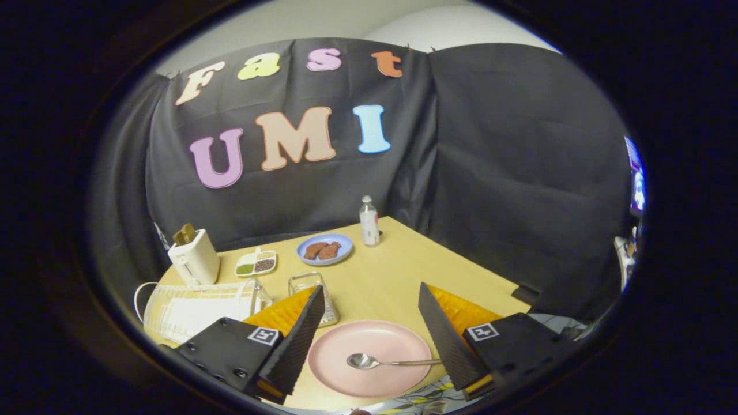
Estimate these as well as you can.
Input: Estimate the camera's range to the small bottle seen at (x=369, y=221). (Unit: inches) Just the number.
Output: 24.3
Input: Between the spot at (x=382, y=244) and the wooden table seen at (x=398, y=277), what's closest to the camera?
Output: wooden table seen at (x=398, y=277)
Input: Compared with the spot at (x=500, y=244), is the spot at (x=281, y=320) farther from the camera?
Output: No.
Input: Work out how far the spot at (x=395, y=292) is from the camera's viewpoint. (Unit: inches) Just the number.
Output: 16.1
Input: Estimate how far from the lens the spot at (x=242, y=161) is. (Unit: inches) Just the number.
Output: 27.7
